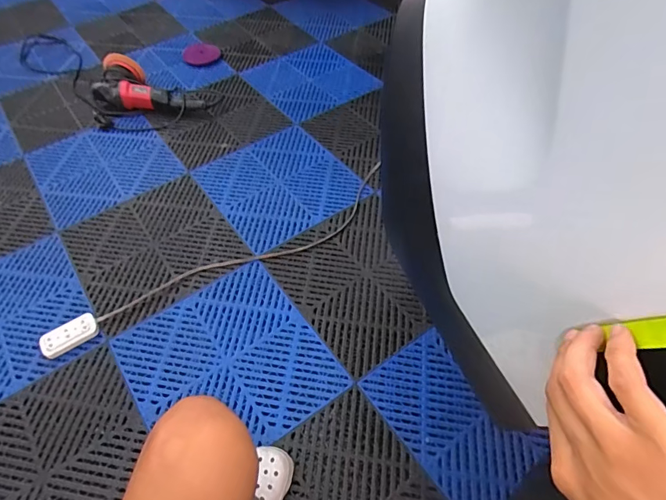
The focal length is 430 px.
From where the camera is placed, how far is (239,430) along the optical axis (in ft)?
1.190

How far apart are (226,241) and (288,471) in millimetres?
583

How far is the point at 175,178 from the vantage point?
4.104 ft

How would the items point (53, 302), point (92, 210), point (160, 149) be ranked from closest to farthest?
point (53, 302) < point (92, 210) < point (160, 149)

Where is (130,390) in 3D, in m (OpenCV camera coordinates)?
(-0.429, 0.297, 0.880)

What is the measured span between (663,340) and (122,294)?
103.2 centimetres

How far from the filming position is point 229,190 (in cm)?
122.8

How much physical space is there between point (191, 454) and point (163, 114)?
1.297m

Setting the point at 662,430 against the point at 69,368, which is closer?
the point at 662,430

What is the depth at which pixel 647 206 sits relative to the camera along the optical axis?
1.445 ft

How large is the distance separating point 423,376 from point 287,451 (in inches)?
12.73

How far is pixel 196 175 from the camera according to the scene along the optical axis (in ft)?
4.124

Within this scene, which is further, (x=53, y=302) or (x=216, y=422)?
(x=53, y=302)

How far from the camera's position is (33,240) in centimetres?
110.2

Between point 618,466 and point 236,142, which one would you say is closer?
point 618,466

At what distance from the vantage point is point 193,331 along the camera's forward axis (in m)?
0.971

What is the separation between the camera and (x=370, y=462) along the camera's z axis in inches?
32.63

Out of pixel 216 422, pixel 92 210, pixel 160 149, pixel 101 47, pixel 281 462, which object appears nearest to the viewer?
pixel 216 422

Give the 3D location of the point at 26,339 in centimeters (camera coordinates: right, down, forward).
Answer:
(-70.3, 20.5, 93.2)

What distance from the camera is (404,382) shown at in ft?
3.043

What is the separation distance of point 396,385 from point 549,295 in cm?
53.3

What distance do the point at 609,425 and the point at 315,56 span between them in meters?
1.650

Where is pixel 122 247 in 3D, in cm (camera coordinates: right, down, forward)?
(-55.6, -0.7, 109.3)
